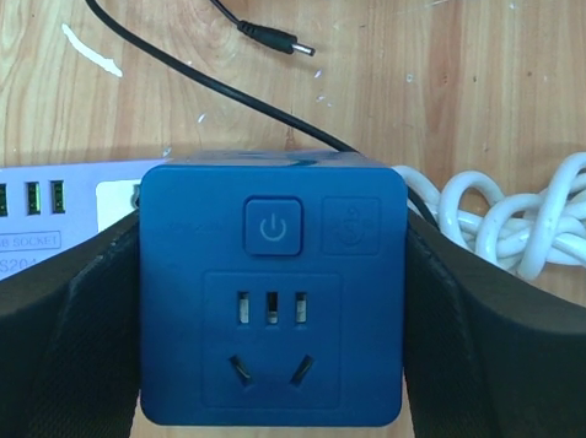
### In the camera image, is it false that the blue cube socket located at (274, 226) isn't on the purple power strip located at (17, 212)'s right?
yes

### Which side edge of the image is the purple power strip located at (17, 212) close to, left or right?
left

